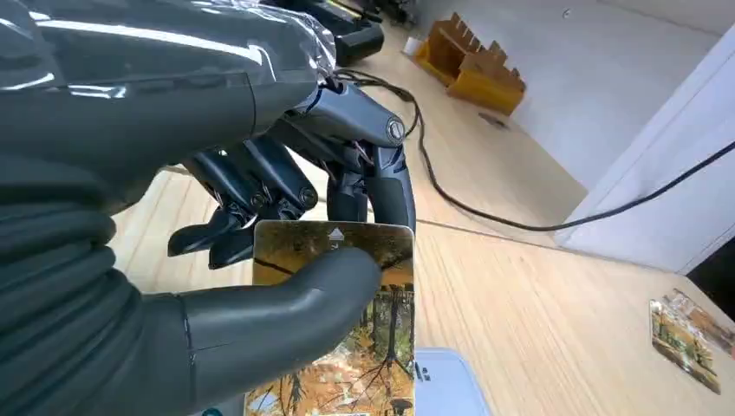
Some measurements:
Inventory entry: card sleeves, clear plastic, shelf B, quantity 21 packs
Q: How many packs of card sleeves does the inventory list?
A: The inventory lists 21 packs of card sleeves.
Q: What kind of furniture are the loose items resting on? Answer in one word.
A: Table
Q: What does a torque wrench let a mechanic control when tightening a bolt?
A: The tightening torque applied
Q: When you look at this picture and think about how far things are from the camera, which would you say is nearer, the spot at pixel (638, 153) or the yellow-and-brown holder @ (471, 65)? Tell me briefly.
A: The spot at pixel (638, 153), it seems.
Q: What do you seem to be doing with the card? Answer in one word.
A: Holding
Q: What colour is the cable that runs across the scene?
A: Black
